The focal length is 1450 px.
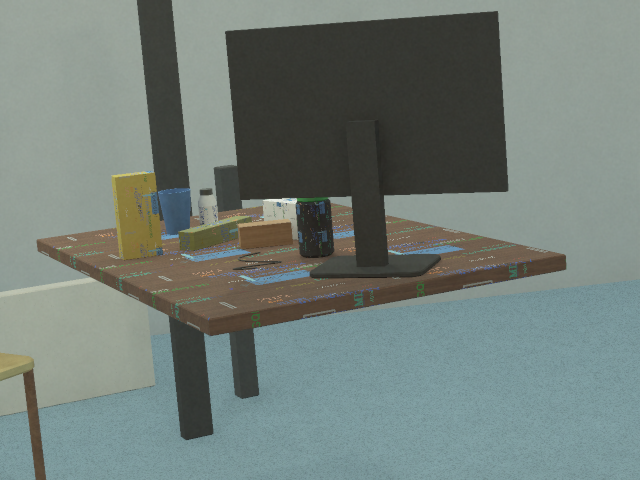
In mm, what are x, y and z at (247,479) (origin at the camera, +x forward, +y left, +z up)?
(4123, 207, -682)

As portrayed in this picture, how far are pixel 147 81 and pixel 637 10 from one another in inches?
102.61

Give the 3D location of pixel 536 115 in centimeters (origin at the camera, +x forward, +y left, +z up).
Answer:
(611.2, -91.5, 52.6)

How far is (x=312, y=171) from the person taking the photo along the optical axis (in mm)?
2714

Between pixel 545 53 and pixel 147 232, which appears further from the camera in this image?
pixel 545 53

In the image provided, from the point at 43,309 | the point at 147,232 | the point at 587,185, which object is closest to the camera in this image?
the point at 147,232

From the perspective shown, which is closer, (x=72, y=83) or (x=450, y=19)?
(x=450, y=19)

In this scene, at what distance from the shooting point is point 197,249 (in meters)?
3.068

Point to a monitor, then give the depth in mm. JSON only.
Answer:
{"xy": [369, 120], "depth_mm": 2649}

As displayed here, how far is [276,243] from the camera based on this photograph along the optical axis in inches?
119.74

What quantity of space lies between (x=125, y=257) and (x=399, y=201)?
3.151 metres

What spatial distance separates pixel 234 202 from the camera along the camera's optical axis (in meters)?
4.842

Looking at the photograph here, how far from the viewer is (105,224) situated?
232.06 inches

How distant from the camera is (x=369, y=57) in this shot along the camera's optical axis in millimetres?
2637

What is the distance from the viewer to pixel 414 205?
6.089 metres

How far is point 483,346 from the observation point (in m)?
5.382

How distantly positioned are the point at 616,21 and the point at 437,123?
12.154ft

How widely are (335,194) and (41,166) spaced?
3321mm
